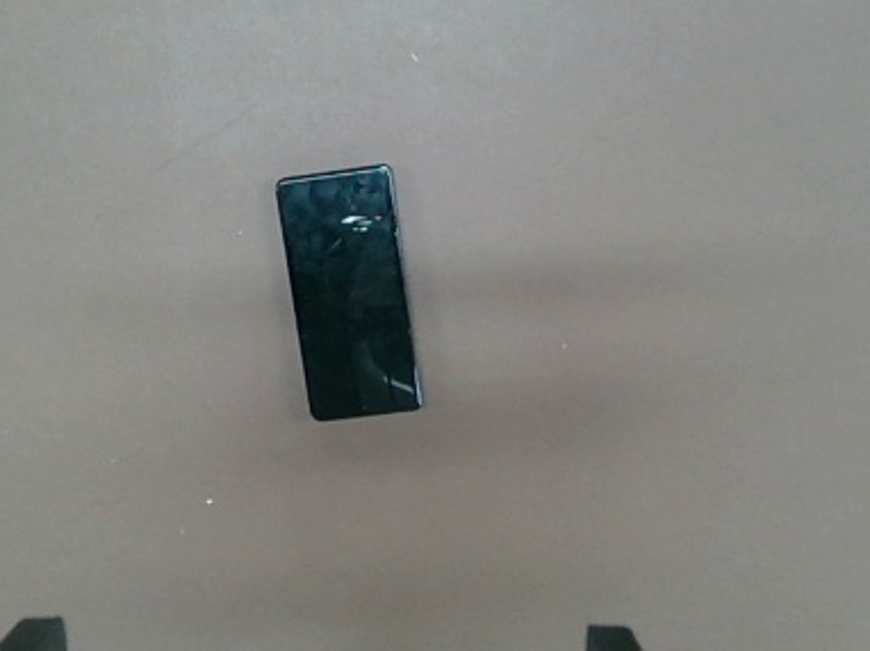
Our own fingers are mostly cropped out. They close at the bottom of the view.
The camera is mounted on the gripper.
- Is the phone seen at (338,217) less than 50 centimeters from where the fingers end?
- yes
